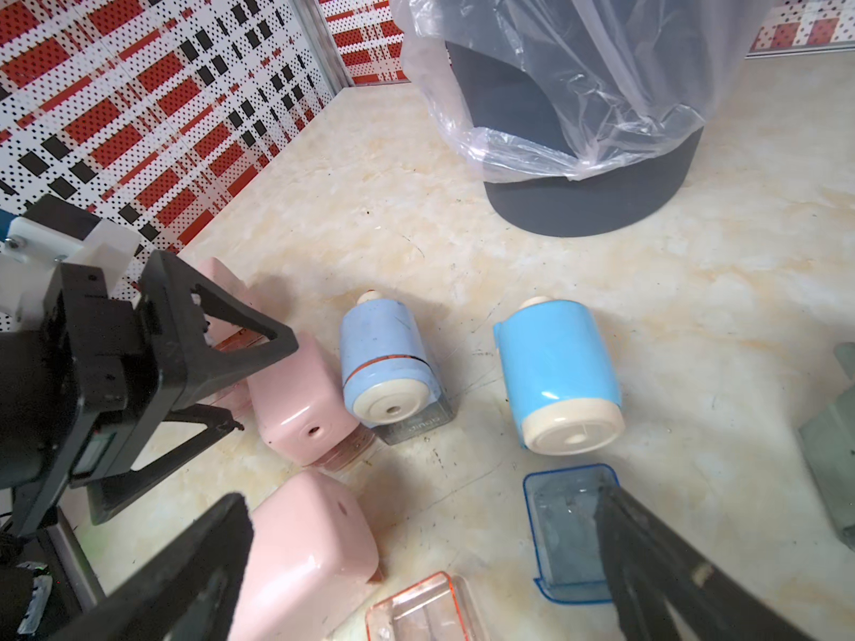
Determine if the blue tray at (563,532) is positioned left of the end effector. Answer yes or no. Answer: No
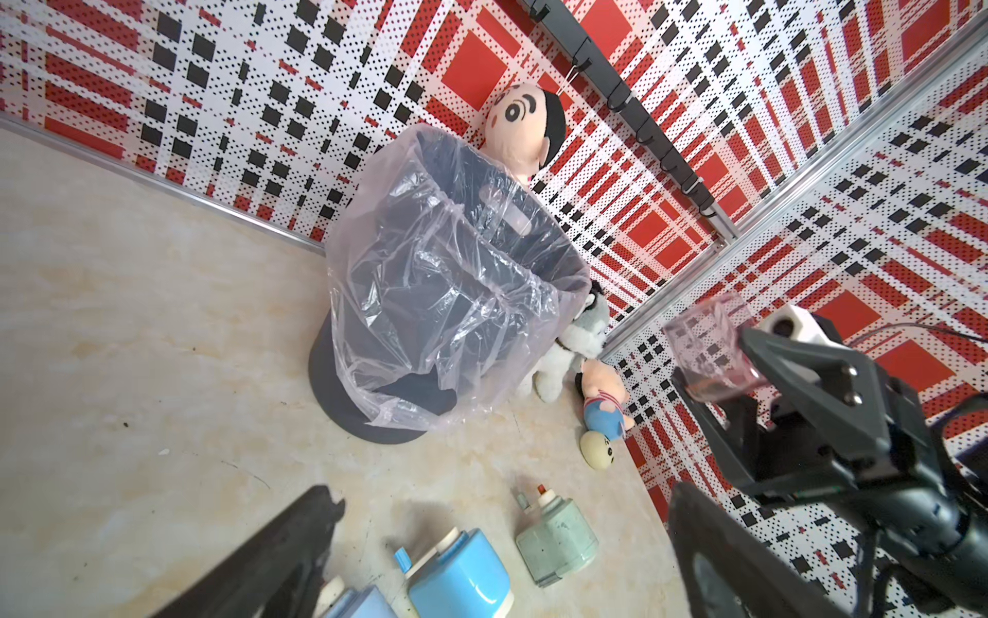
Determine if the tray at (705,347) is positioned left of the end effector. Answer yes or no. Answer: No
